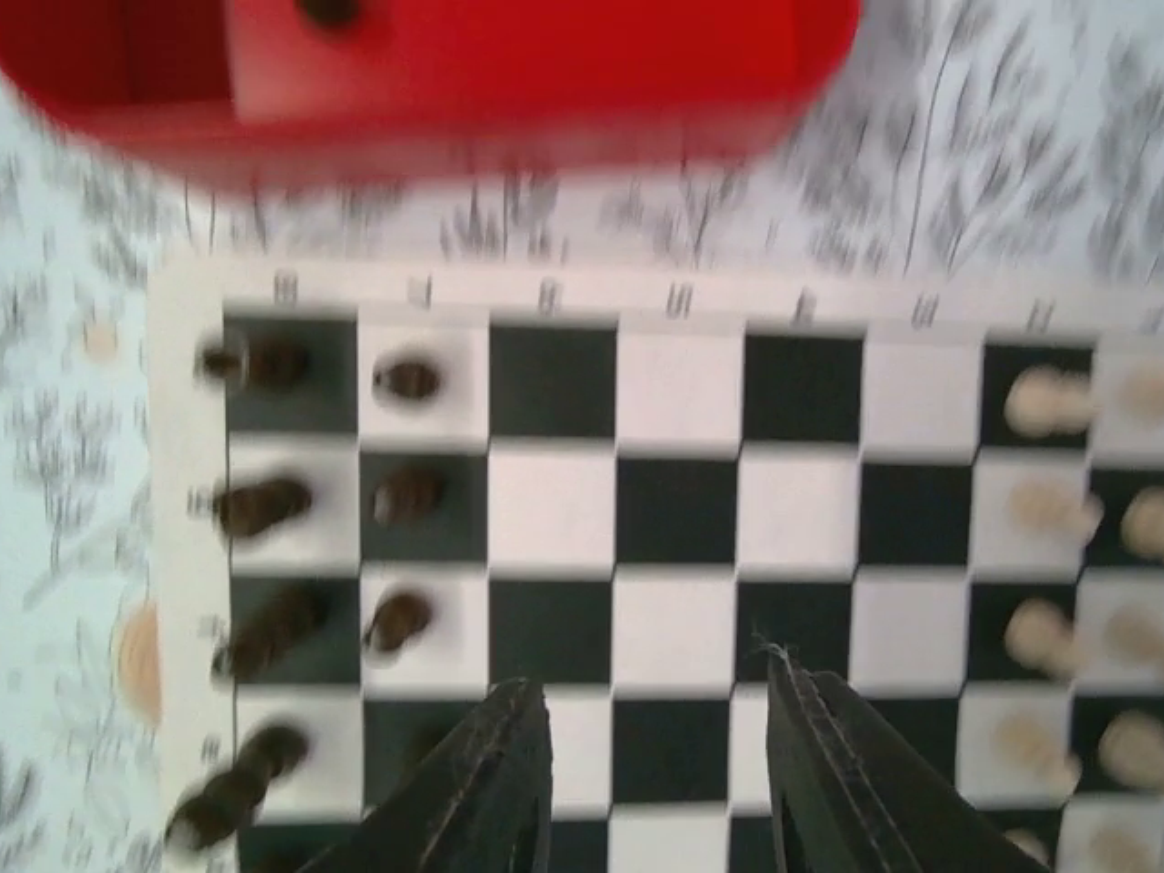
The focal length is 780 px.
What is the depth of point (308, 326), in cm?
22.1
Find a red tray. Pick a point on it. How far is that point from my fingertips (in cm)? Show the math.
Where the fingertips would meet: pixel (675, 720), depth ~ 9.5 cm
Red tray: pixel (482, 119), depth ~ 17.2 cm
Ahead = object depth - fingertip depth = 17.2 - 9.5 = 7.7 cm
Right of the fingertips ~ -4.1 cm
Down from the fingertips ~ -10.6 cm
Total distance = sqrt(ahead**2 + right**2 + down**2) = sqrt(7.7**2 + (-4.1)**2 + (-10.6)**2) = 13.7 cm
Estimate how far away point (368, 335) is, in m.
0.223
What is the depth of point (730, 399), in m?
0.233
